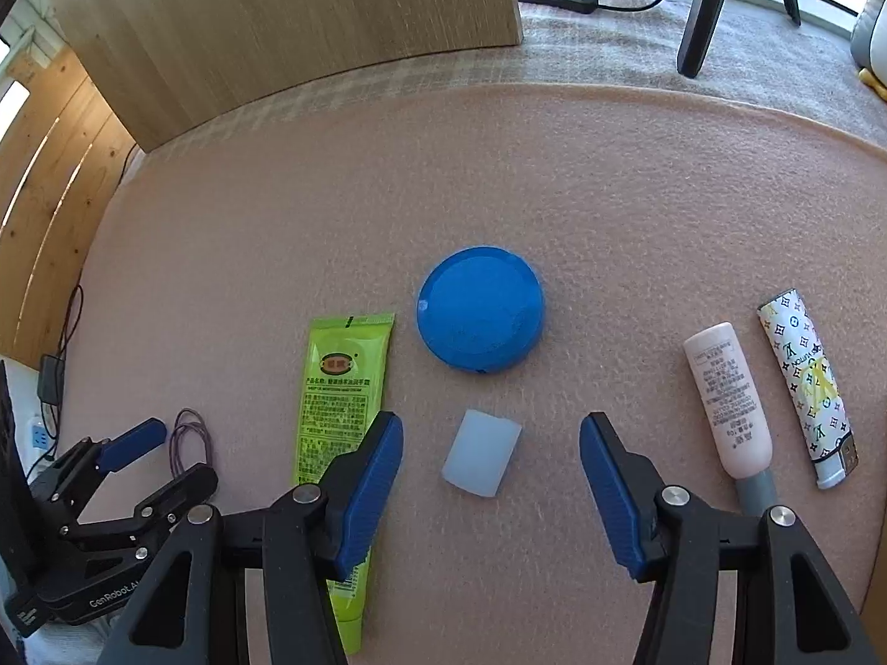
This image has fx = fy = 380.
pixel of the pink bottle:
<728, 402>
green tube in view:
Yes.
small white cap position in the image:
<481, 452>
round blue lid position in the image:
<481, 308>
